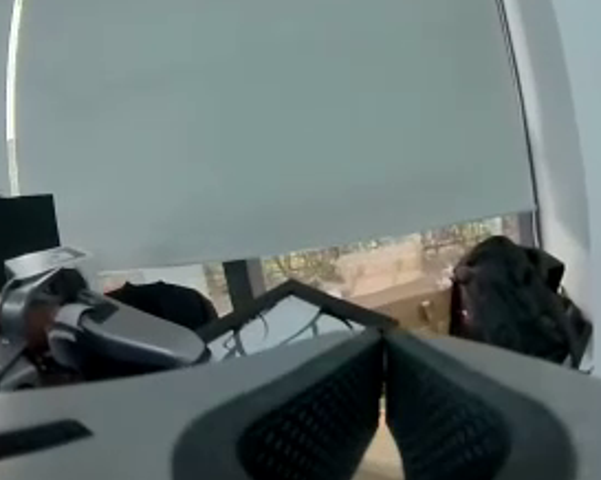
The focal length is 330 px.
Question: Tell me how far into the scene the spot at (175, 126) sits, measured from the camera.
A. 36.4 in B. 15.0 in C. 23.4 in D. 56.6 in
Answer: A.

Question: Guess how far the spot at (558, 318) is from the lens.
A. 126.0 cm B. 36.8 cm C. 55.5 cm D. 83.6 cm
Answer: C.

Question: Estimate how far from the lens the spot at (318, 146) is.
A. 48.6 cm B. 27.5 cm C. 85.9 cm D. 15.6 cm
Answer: C.

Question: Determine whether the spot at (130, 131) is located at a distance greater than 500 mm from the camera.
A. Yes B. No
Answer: A.

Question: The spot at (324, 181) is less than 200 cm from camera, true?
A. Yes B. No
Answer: A.

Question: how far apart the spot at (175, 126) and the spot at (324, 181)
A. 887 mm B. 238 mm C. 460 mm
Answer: C.

